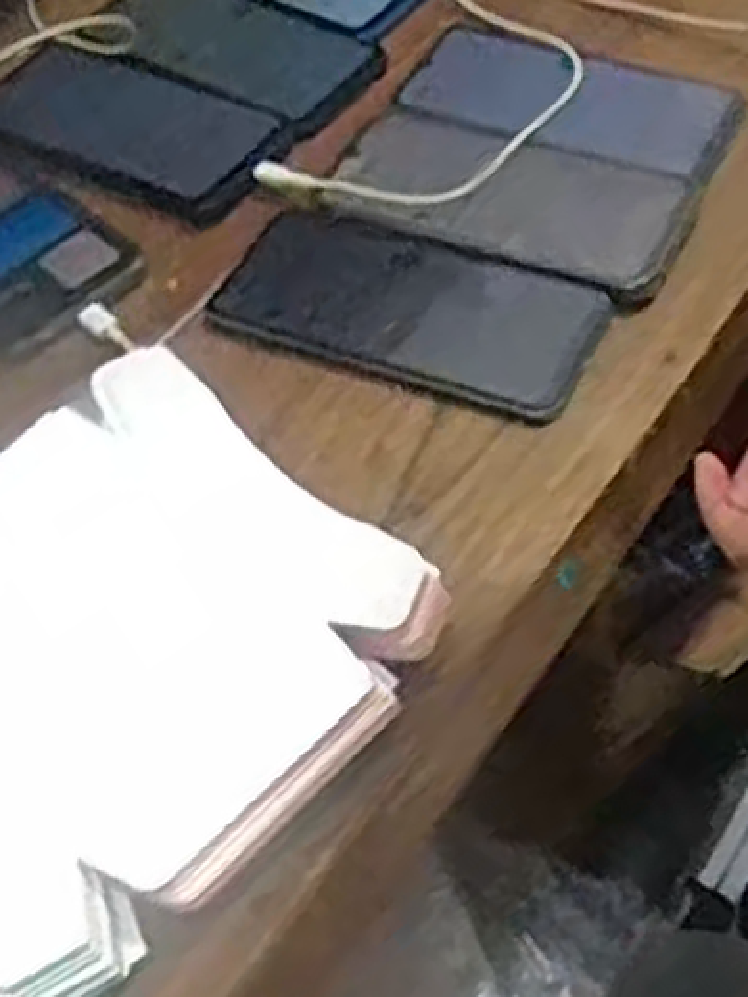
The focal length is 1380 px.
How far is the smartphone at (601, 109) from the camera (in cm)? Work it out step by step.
Edge pixels: (420, 64), (731, 140)
Real size across the line of sight ≈ 15.9 cm
Size in pixels = √((731 - 420)² + (140 - 64)²) = 320 px
Distance from the camera = focal length · real size / size in pixels = 1380 · 15.9 / 320 = 68.6 cm
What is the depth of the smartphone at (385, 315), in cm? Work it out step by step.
Edge pixels: (240, 260), (585, 363)
Real size across the line of sight ≈ 15.6 cm
Size in pixels = √((585 - 240)² + (363 - 260)²) = 360 px
Distance from the camera = focal length · real size / size in pixels = 1380 · 15.6 / 360 = 59.8 cm
